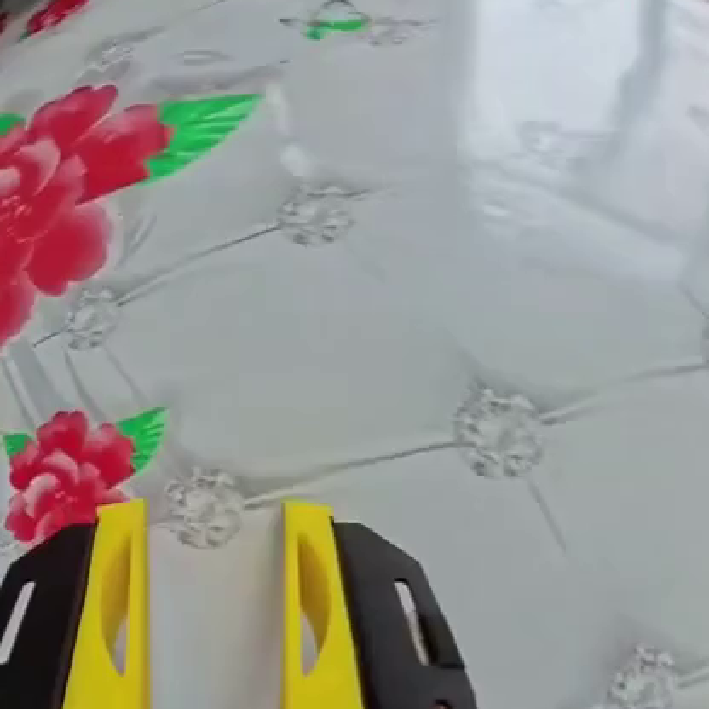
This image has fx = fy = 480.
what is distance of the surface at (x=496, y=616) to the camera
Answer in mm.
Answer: Around 154 mm.
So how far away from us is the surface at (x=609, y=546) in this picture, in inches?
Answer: Around 6.3 in.
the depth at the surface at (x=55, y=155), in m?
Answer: Around 0.298 m.
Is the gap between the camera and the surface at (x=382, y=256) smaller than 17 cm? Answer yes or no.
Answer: No.
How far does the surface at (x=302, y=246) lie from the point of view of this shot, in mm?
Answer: Around 227 mm.
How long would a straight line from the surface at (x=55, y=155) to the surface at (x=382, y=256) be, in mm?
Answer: Around 252 mm.
